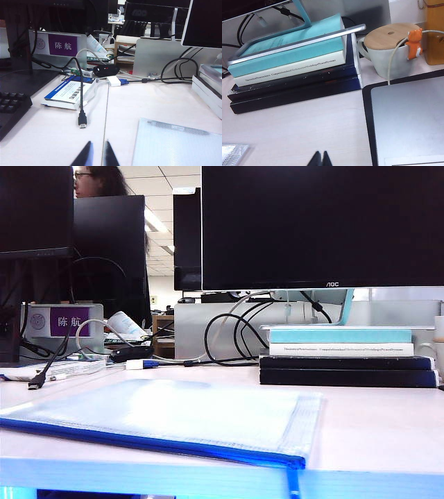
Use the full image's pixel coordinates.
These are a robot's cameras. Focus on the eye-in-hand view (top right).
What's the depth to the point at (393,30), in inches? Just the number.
13.2
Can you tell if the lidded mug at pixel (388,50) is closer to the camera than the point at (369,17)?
yes
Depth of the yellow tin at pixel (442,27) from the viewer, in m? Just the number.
0.299
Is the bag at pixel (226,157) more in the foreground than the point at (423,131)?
no
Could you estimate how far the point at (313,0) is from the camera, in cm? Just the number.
52.2
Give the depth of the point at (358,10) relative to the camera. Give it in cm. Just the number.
53.2
